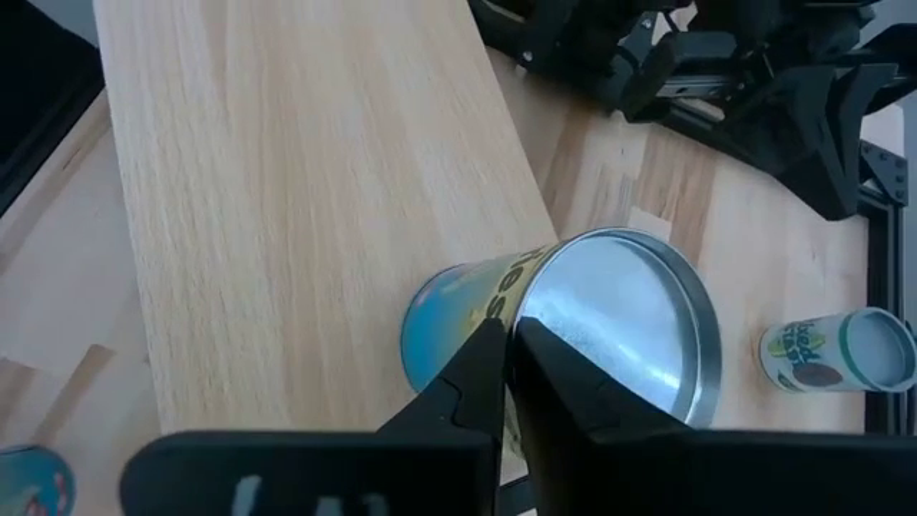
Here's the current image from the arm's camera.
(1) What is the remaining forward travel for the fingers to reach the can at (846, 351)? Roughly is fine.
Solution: 8 inches
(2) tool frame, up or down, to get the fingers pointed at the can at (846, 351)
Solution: down
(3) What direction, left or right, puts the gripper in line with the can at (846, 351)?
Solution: right
